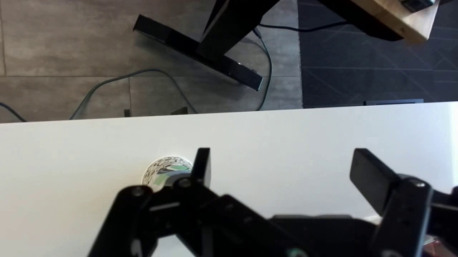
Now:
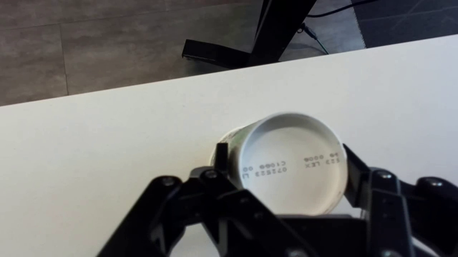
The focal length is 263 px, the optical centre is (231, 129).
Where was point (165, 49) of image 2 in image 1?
[116, 15]
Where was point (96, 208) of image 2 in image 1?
[63, 197]
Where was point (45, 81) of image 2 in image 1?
out of view
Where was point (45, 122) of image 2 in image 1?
[29, 138]
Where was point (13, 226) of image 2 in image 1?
[4, 204]
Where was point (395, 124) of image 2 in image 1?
[259, 161]
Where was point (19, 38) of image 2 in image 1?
out of view
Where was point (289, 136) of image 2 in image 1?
hidden
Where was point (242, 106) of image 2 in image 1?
[168, 141]
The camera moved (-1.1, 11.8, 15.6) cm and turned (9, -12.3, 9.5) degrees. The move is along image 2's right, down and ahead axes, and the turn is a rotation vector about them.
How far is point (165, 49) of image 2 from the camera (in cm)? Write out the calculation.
Match in image 1: (116, 15)
Lens distortion: small
Corrected for the turn = (116, 15) rotated by (-9, 12.3, -9.5) degrees = (170, 81)
Disparity in y = 81 − 49 = 32 px
Pixels from centre = 81 − 129 = -48 px
Depth = (focal length × move down − pixels from centre × move ahead) / disparity = (263 × 11.8 − (-48) × 15.6) / 32 = (3103.4 − (-748.8)) / 32 = 3852.2 / 32 = 120.4 cm
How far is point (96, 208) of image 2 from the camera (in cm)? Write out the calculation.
Match in image 1: (63, 197)
Lens distortion: small
Corrected for the turn = (63, 197) rotated by (-9, 12.3, -9.5) degrees = (142, 255)
Disparity in y = 255 − 208 = 47 px
Pixels from centre = 255 − 129 = 126 px
Depth = (focal length × move down − pixels from centre × move ahead) / disparity = (263 × 11.8 − 126 × 15.6) / 47 = (3103.4 − 1965.6) / 47 = 1137.8 / 47 = 24.2 cm
